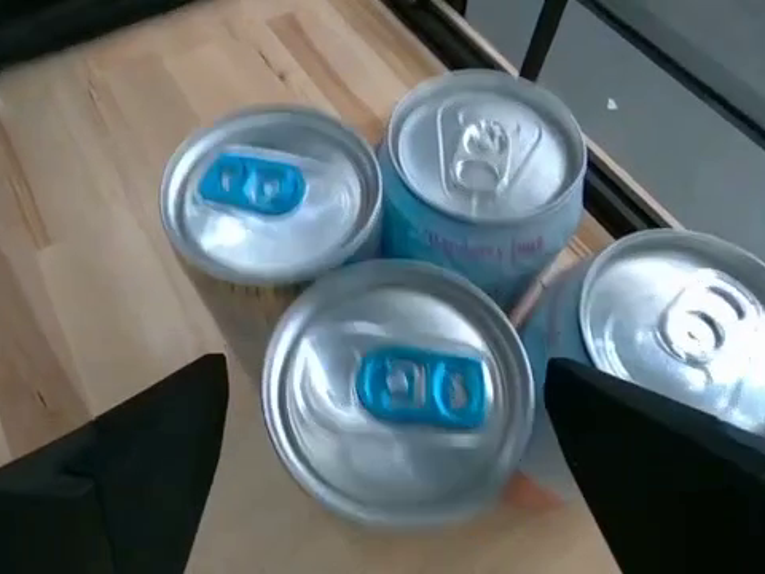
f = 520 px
Operator: Fingertips to the can @ (399,391), what's the distance?
Robot: Approximately 11 mm
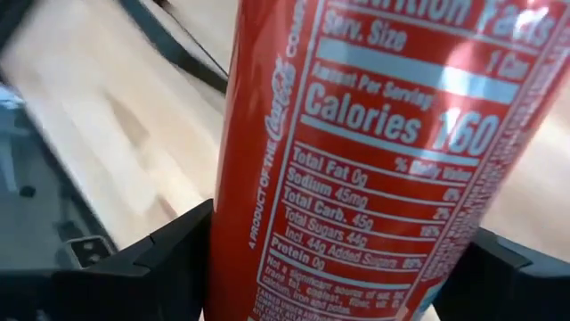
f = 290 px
Operator: Fingertips to the red can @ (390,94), what's the distance?
Robot: Approximately 68 mm
